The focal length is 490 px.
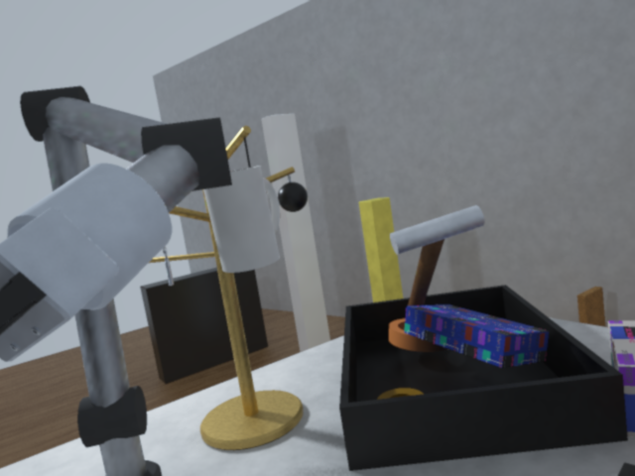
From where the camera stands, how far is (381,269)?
221.4 cm

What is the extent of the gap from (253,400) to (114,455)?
0.204 metres

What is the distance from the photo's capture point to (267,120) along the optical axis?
101.95 inches

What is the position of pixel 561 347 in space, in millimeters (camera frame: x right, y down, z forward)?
(324, 146, 639)

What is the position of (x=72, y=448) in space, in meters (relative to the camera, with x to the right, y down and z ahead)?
(-0.345, 0.298, 0.698)

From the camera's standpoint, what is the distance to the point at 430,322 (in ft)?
2.255

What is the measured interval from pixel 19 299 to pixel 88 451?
58.7cm

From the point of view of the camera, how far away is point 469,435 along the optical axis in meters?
0.524

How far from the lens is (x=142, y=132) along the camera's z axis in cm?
34.7

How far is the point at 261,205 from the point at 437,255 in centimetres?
23.8

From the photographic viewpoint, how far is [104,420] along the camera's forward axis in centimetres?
50.5

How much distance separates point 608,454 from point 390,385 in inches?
11.80

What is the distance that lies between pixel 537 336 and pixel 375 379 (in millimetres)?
252

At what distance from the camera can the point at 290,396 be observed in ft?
2.360

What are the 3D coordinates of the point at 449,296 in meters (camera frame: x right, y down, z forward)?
(0.247, 0.108, 0.898)

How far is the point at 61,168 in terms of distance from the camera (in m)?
0.511

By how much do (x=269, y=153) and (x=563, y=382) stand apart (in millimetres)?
2281

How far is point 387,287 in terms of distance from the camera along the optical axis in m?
2.236
